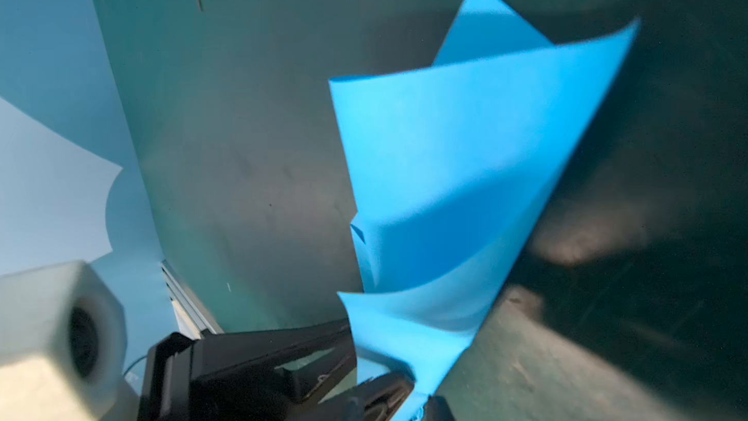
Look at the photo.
### For a straight-on approach to the blue paper at (463, 133), what lateral and vertical repositioning does the gripper need first, in meters?
Right by 0.022 m / up by 0.065 m.

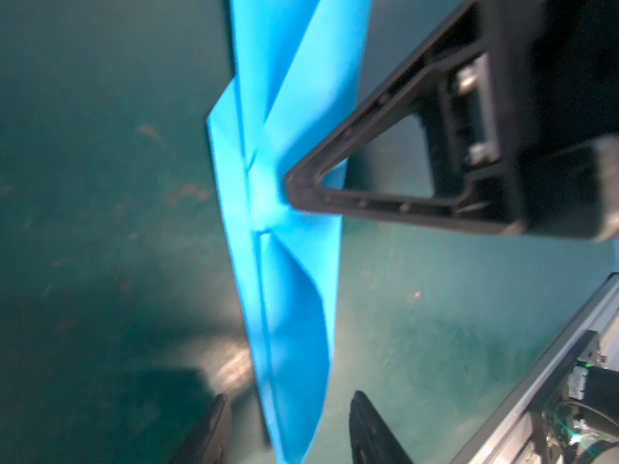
### For a straight-on approach to the blue paper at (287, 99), what lateral and vertical repositioning does the gripper need first, in meters?
Left by 0.000 m / up by 0.089 m.

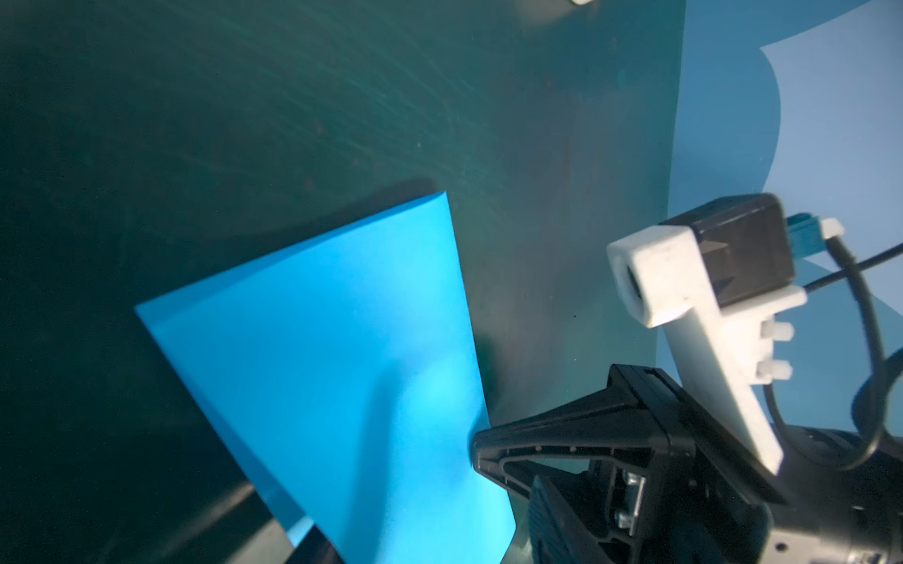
### For a straight-on approach to the blue paper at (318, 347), what lateral and vertical repositioning does the gripper need first, in meters?
Left by 0.038 m / up by 0.033 m.

